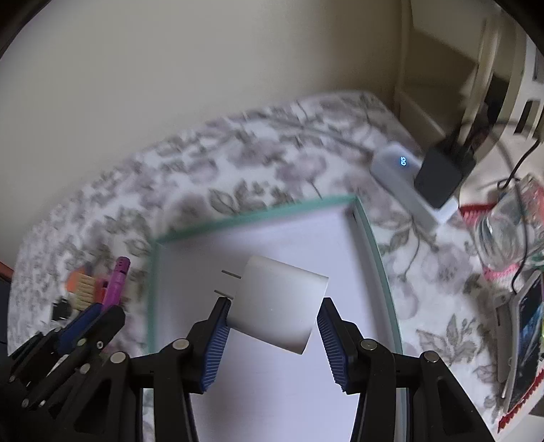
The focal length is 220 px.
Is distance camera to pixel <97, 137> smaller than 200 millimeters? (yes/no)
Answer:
no
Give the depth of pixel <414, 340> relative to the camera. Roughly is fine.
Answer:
15 centimeters
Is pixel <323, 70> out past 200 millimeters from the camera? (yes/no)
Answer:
yes
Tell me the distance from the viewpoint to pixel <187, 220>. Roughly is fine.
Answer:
27 centimeters
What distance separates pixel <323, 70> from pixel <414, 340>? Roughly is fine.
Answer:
45 centimeters
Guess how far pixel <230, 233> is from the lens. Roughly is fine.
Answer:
24 centimeters
